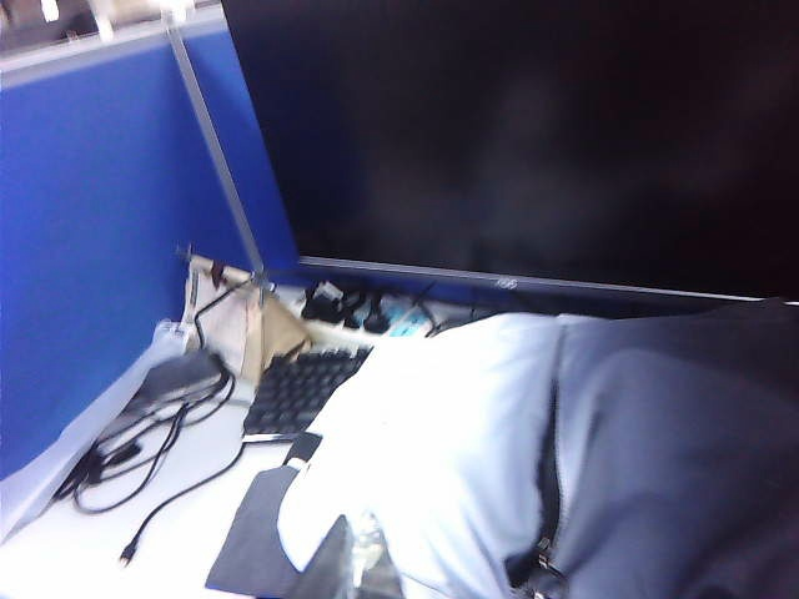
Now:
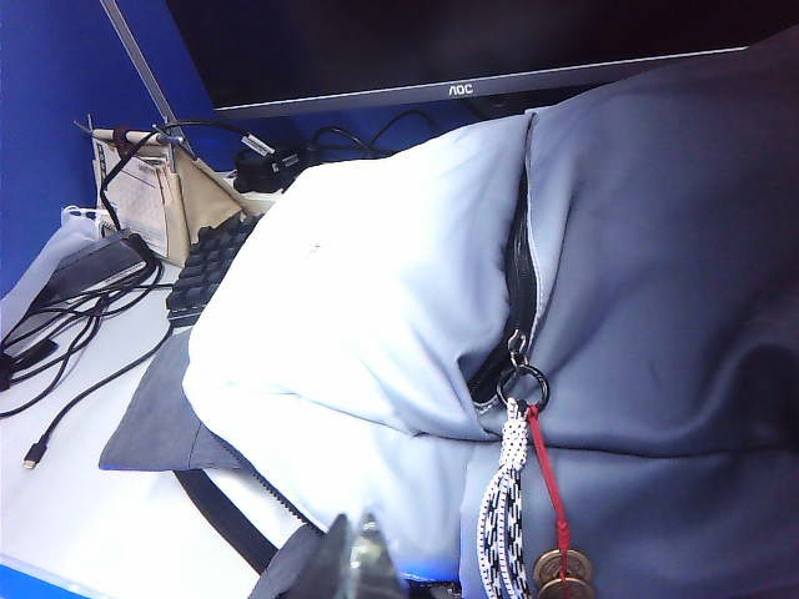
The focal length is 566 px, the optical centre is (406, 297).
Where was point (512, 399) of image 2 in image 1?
[539, 593]
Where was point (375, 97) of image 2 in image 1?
[434, 276]
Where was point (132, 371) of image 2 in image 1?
[210, 484]
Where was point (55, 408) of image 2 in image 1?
[144, 511]
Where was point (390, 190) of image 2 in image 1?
[447, 375]
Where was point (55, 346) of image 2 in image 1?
[138, 449]
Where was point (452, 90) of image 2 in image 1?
[498, 284]
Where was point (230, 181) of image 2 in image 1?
[299, 309]
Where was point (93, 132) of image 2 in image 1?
[191, 261]
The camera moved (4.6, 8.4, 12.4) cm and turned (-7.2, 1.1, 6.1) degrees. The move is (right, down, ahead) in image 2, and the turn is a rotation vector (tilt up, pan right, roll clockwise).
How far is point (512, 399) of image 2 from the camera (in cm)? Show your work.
Same point in image 1: (539, 593)
Lens distortion: small
Without the rotation = (539, 593) rotated by (7.2, -1.1, -6.1) degrees = (546, 493)
Parallax in y = 493 - 399 = 94 px
Pixels from centre = 493 - 297 = 196 px
Depth = (focal length * move down - pixels from centre * move ahead) / parallax = (566 * 8.4 - 196 * 12.4) / 94 = (4754.4 - 2430.4) / 94 = 2324 / 94 = 24.7 cm
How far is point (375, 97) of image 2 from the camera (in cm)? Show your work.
Same point in image 1: (434, 276)
Lens distortion: small
Without the rotation = (434, 276) rotated by (7.2, -1.1, -6.1) degrees = (417, 202)
Parallax in y = 202 - 97 = 105 px
Pixels from centre = 202 - 297 = -95 px
Depth = (focal length * move down - pixels from centre * move ahead) / parallax = (566 * 8.4 - (-95) * 12.4) / 105 = (4754.4 - (-1178)) / 105 = 5932.4 / 105 = 56.5 cm
